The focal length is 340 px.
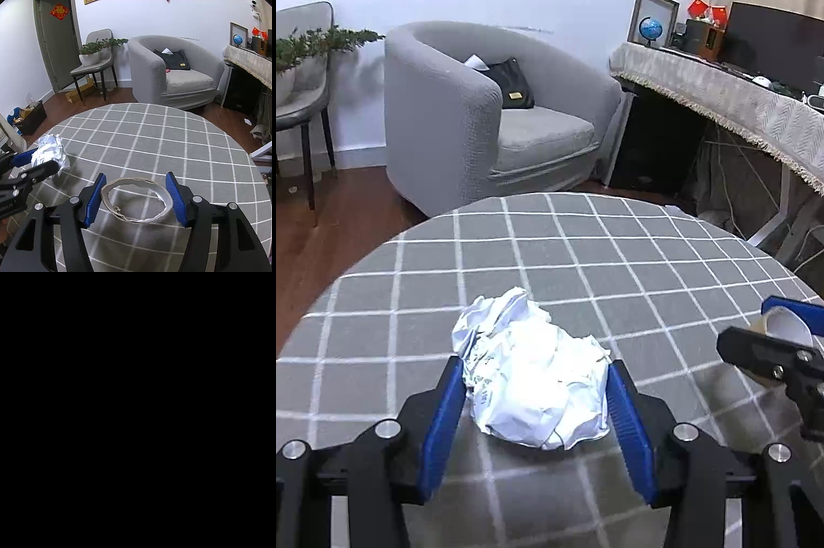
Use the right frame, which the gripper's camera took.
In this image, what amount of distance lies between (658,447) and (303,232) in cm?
126.3

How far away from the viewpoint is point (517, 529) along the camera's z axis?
0.346 feet

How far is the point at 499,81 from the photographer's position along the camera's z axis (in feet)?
3.568

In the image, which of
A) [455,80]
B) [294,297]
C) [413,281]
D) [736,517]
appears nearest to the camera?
[736,517]

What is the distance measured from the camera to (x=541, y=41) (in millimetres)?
1104

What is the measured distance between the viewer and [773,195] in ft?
3.676

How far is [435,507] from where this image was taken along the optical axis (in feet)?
0.345

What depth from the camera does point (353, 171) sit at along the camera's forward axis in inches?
50.50

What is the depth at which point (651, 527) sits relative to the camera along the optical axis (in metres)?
0.111

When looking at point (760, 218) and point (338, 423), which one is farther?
point (760, 218)

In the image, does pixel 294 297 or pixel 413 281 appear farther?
pixel 294 297

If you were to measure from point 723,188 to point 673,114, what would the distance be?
1.353ft

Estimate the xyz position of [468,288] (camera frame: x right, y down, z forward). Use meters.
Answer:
(-0.049, 0.008, 0.200)

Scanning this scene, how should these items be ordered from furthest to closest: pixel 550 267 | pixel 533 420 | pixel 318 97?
pixel 318 97 > pixel 550 267 > pixel 533 420

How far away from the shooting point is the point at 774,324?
15.9 centimetres

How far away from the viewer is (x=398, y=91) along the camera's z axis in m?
0.774

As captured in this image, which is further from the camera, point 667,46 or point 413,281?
point 667,46

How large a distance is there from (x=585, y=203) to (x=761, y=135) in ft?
2.608

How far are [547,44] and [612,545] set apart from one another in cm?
141.0

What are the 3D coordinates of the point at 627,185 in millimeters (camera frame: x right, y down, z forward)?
(378, -426, 1555)

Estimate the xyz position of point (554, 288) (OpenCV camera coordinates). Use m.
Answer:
(0.003, 0.009, 0.214)

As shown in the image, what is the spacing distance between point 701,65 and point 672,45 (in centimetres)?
59.6

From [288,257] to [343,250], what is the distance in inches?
8.20
